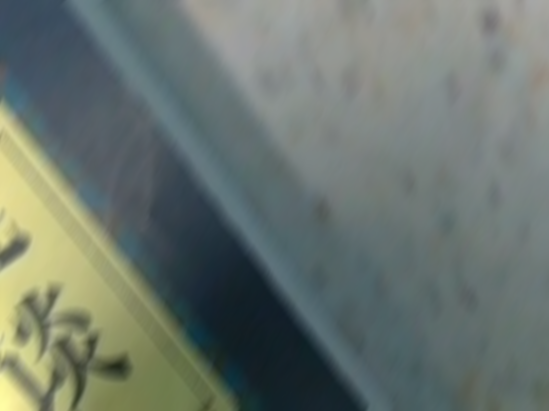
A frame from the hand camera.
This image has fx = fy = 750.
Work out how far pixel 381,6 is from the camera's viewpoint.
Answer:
3.4 inches
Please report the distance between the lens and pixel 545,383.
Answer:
3.6 inches
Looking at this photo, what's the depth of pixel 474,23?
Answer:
3.4 inches
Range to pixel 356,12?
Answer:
3.5 inches
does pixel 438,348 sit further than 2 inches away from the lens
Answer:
yep
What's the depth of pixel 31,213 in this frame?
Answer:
3.8 inches
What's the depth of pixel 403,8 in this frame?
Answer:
3.4 inches
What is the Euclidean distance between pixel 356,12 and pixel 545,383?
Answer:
2.1 inches
